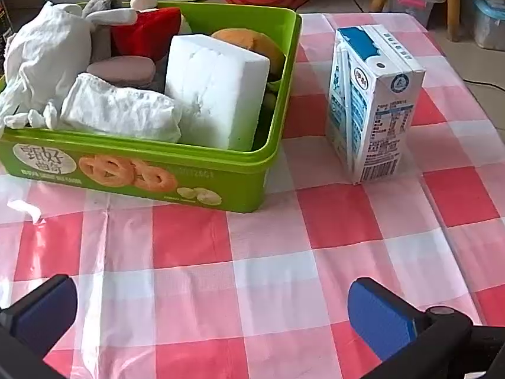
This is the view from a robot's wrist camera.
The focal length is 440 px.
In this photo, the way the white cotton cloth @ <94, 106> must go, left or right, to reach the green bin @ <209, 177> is right.
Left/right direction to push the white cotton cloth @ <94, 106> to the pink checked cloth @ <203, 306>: right.
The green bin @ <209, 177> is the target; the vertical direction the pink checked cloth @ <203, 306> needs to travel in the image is up.
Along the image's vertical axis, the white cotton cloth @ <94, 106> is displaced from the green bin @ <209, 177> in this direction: up.
